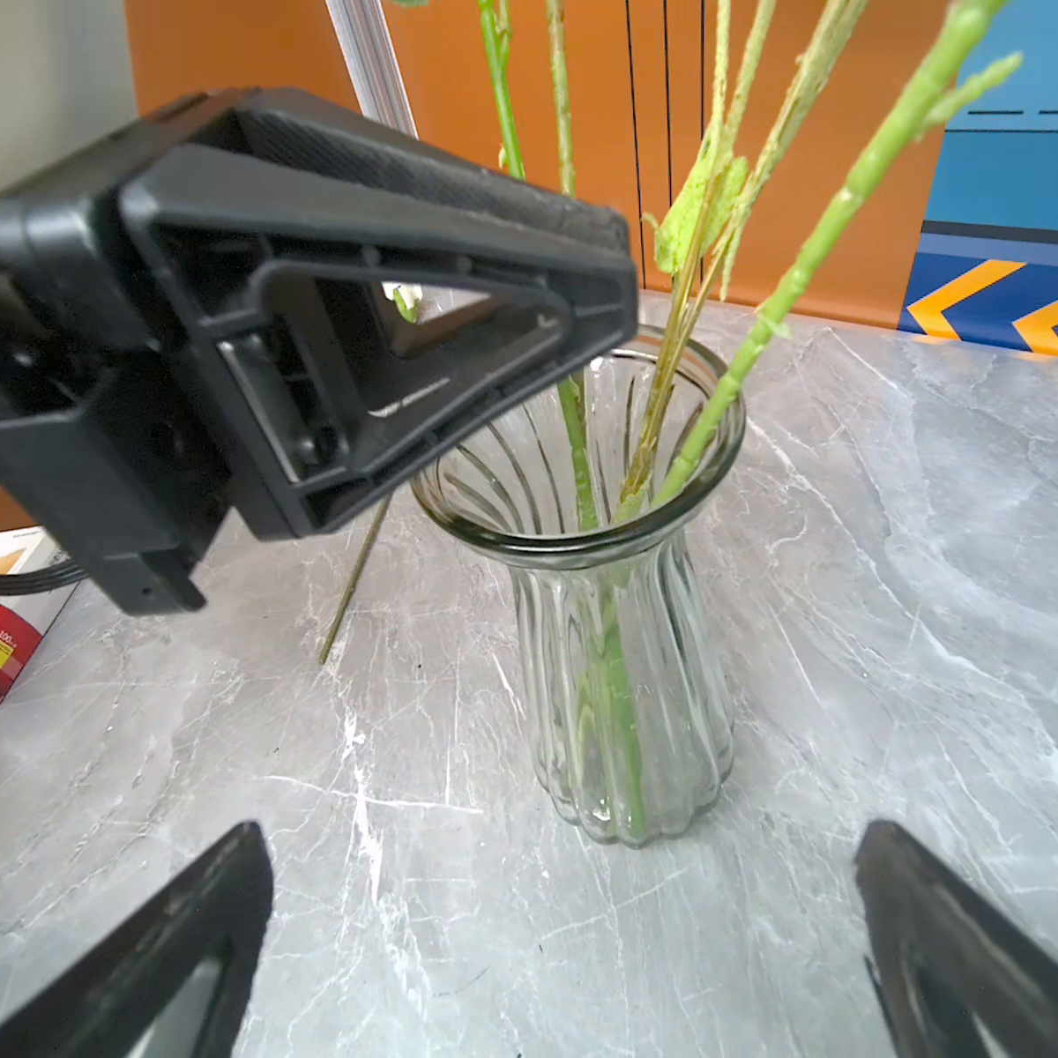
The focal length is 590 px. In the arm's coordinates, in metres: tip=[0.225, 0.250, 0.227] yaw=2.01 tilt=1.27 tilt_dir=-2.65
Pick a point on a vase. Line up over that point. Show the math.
Vase: at (626, 707)
Going straight down, the gripper lands at: (654, 1039)
Offset right in the picture ~ 0.007 m, ignoring height (the point only appears left of the landing spot because of the viewpoint)
Offset up in the picture ~ 0.078 m
Picture right, in the arm's axes = (cos(yaw), sin(yaw)) = (cos(2.01), sin(2.01)) = (-0.425, 0.905)
Picture up, in the arm's axes = (-sin(yaw), cos(yaw)) = (-0.905, -0.425)
Move = offset right * picture right + offset up * picture up = 0.007 * (-0.425, 0.905) + 0.078 * (-0.905, -0.425) = (-0.074, -0.027) m
Target = tip + move = (0.225, 0.250) + (-0.074, -0.027) = (0.151, 0.223) m
Length of the move = sqrt((-0.074)**2 + (-0.027)**2) = 0.079 m
Lined up before the move (within 0.02 m)? 0.079 >= 0.02, so no
